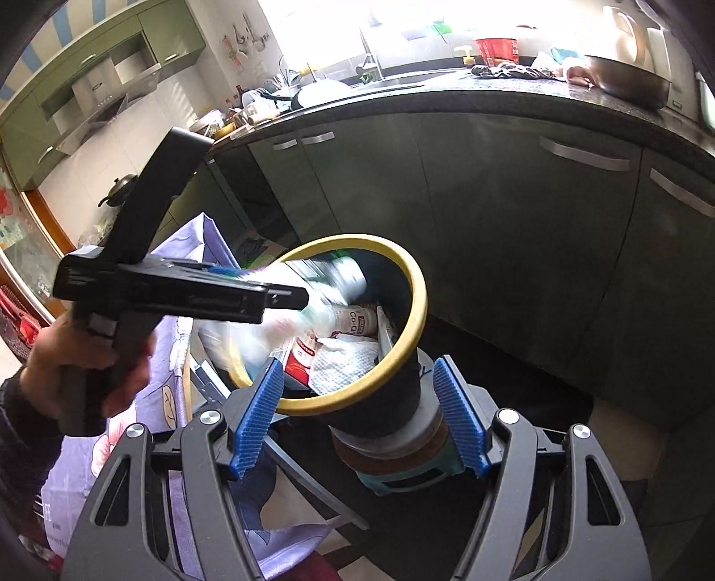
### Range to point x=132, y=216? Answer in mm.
105 millimeters

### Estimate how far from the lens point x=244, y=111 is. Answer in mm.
1234 millimeters

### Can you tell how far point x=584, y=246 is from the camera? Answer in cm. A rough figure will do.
35 centimeters

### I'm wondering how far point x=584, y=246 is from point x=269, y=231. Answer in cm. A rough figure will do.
163 centimeters

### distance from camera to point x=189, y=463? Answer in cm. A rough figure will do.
5 centimeters

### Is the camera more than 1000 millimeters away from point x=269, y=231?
yes

